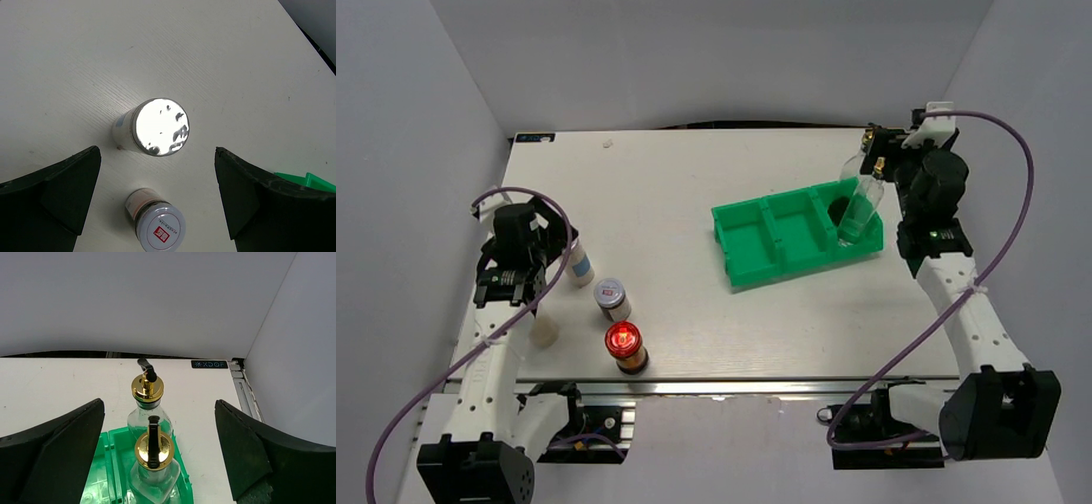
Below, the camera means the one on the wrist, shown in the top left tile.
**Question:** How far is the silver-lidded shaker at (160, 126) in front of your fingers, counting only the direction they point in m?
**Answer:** 0.045

